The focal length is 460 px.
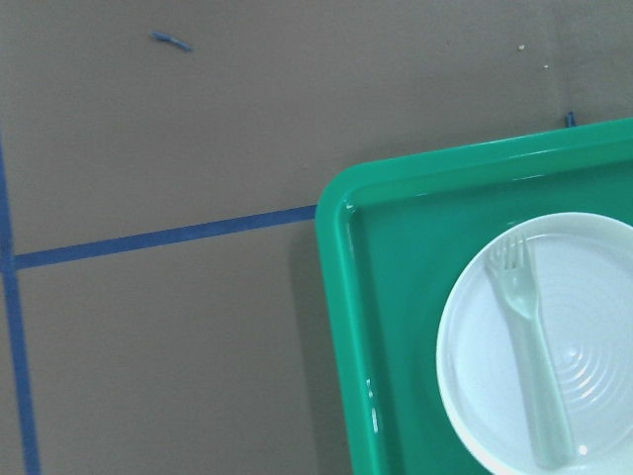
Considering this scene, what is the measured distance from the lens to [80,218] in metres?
0.314

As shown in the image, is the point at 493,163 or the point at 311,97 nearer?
the point at 493,163

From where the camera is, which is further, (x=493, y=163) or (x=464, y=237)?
(x=464, y=237)

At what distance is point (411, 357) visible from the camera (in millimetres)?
313

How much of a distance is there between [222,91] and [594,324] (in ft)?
0.997

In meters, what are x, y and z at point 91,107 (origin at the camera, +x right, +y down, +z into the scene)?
(-0.156, -0.092, 0.319)

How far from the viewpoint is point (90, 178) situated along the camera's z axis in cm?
31.6

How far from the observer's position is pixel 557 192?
1.060 ft

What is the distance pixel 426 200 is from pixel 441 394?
0.129 metres

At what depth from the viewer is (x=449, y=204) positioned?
31.9 cm

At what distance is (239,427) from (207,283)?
0.328ft

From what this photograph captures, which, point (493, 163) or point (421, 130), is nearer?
point (493, 163)

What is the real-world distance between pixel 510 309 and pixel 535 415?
70mm

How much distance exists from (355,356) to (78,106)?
254 millimetres

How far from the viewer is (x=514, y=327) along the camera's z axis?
0.310m

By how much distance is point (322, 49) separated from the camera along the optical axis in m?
0.326

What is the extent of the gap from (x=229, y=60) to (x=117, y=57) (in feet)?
0.257

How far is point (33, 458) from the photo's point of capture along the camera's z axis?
30.5 centimetres

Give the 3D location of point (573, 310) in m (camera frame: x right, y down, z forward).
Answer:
(0.175, 0.048, 0.313)

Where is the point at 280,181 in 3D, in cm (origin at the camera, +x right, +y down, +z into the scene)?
(-2.5, -4.0, 31.9)

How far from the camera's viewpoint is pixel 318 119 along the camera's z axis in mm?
324
